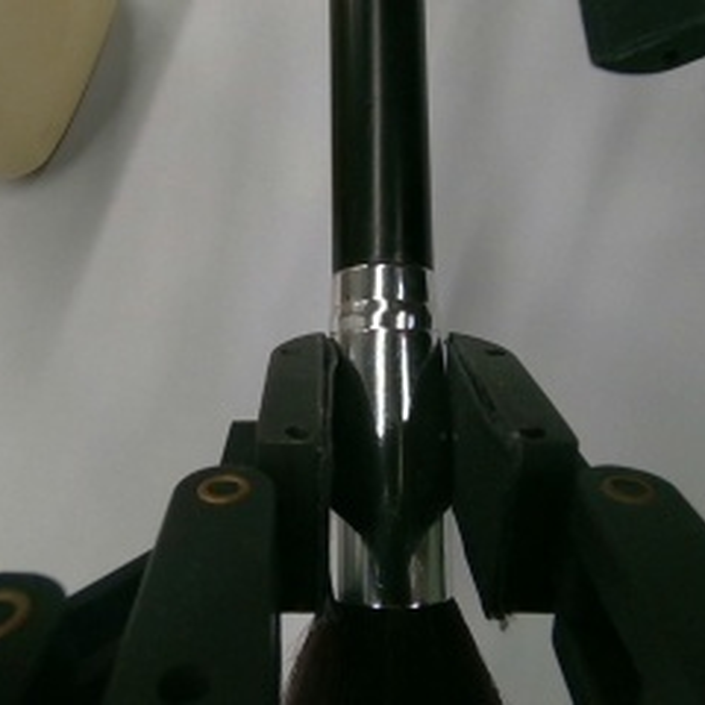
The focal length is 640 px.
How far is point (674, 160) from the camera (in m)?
0.174
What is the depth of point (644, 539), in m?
0.062
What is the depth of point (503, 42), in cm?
18.5
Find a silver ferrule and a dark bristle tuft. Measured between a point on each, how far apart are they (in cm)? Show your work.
Silver ferrule: at (383, 318), depth ≈ 8.7 cm
Dark bristle tuft: at (383, 656), depth ≈ 7.9 cm
Offset across the image ≈ 4.3 cm
Depth offset = 8.7 - 7.9 = 0.8 cm
Distance = √(offset across the image² + depth offset²) = √(4.3² + 0.8²) = 4.4 cm
